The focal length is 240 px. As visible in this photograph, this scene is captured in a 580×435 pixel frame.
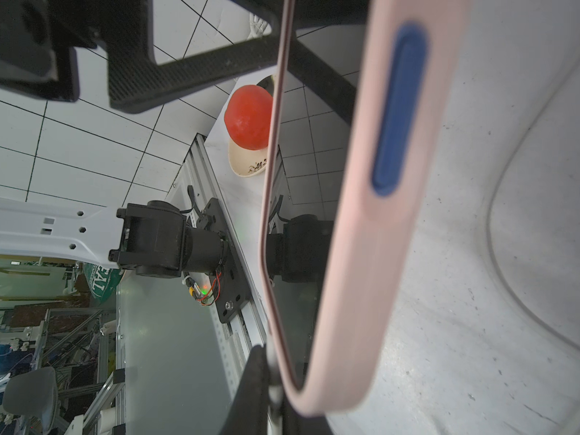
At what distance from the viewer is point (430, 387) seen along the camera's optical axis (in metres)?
0.181

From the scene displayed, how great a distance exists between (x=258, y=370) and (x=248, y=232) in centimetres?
29.3

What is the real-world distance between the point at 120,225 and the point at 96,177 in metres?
0.355

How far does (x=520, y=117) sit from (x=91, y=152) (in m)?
0.652

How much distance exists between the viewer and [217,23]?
1.483ft

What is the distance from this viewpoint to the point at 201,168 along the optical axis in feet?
1.708

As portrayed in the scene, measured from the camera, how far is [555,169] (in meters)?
0.162

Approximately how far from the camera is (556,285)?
0.152 metres

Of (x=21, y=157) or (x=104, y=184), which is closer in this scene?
(x=21, y=157)

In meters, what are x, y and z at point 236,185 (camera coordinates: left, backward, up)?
(0.093, -0.413, 0.052)

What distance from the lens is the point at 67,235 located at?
9.37 inches

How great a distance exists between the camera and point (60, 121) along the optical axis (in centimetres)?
42.9

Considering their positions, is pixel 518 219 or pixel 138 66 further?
pixel 518 219

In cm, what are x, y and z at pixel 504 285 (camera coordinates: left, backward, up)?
(-13.9, -16.6, -4.1)

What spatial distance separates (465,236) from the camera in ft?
0.611

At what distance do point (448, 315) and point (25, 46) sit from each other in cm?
24.8

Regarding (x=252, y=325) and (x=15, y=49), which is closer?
(x=15, y=49)

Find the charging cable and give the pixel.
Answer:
(275, 397)
